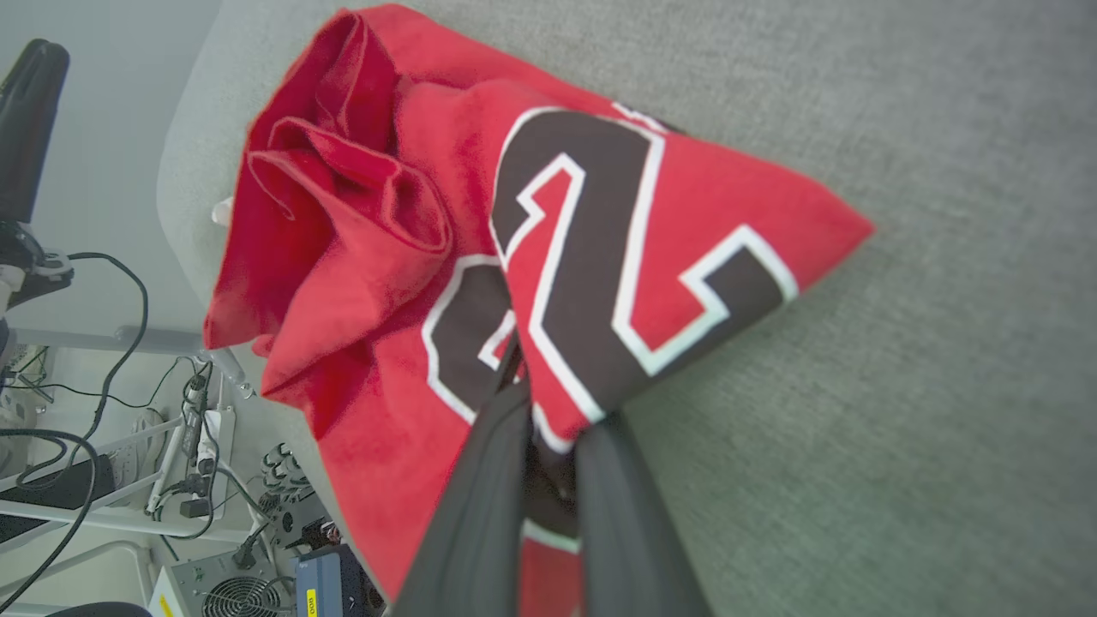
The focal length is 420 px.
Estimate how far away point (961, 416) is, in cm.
8.3
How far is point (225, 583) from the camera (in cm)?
70.8
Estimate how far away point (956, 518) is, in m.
0.081
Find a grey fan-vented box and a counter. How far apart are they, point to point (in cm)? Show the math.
Grey fan-vented box: pixel (230, 592), depth ≈ 70.0 cm
Counter: pixel (899, 386), depth ≈ 8.9 cm
Gap in the image plane ≈ 79.6 cm
Depth gap = 70.0 − 8.9 = 61.1 cm
Straight-line distance = √(gap in the image plane² + depth gap²) = √(79.6² + 61.1²) = 100.3 cm
